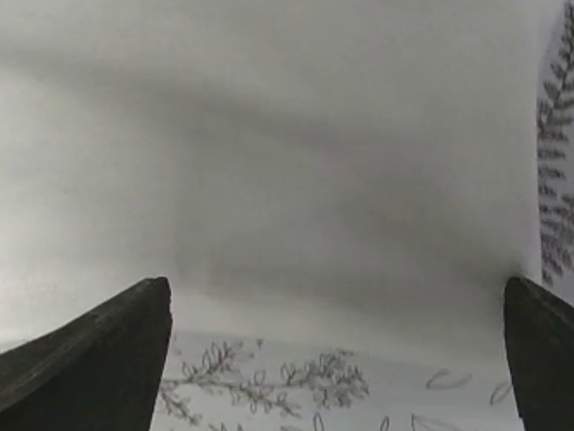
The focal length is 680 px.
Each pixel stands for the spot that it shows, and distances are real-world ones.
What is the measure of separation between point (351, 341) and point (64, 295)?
73 millimetres

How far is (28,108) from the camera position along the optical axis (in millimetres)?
157

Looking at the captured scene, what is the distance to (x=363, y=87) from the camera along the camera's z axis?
0.139 meters

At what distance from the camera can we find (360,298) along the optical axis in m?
0.164

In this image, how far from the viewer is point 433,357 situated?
168 millimetres

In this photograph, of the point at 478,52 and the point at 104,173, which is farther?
the point at 104,173

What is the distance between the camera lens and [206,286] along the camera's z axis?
0.563 ft

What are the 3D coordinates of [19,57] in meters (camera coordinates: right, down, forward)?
(-0.058, -0.034, 0.152)

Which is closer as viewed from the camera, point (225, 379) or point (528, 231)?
point (528, 231)

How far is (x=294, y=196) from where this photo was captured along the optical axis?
0.155 metres

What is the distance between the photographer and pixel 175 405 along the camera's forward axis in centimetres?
20.0

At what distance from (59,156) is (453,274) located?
95mm

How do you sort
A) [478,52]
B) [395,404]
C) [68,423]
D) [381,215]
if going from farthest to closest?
[395,404] → [381,215] → [478,52] → [68,423]

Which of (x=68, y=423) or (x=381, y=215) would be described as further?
(x=381, y=215)

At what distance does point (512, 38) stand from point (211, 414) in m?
0.132

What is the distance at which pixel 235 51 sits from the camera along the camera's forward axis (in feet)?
0.464

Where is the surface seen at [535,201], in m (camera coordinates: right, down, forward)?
(0.054, -0.003, 0.144)

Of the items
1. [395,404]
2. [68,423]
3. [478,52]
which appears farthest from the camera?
[395,404]

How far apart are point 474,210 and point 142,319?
0.241ft

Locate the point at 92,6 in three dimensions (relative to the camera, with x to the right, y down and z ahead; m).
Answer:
(-0.040, -0.043, 0.143)

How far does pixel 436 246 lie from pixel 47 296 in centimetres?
9.7

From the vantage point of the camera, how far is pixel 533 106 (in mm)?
135

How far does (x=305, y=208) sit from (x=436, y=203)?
3.0 centimetres
